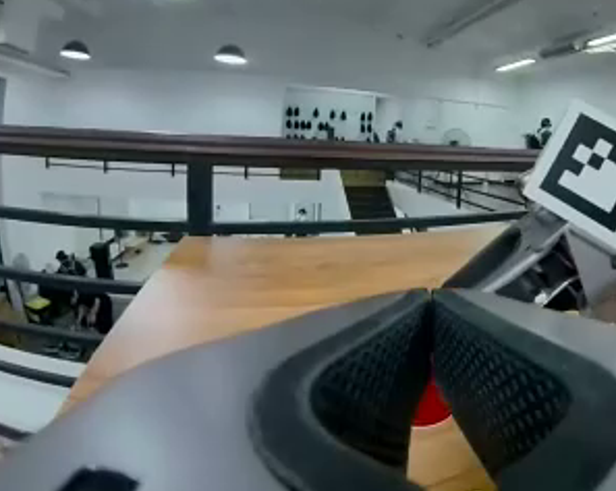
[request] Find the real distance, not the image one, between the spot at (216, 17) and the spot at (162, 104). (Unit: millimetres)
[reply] 1855 mm
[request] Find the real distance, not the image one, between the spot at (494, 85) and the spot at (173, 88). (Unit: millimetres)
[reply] 6253 mm
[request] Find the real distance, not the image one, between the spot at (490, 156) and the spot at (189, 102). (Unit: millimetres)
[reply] 6012 mm
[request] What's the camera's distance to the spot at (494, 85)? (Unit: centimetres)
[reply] 478.2 cm
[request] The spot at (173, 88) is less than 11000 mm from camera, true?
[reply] yes
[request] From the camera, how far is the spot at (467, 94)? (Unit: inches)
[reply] 192.4 in
